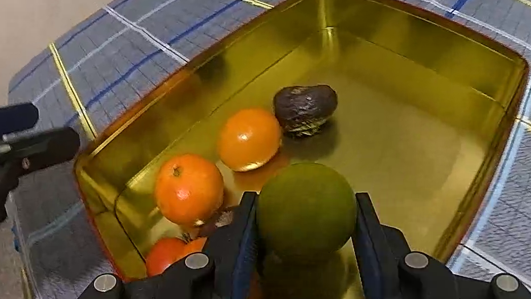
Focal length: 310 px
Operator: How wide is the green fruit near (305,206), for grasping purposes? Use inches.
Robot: 1.3 inches.
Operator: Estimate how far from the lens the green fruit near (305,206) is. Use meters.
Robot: 0.097 meters.
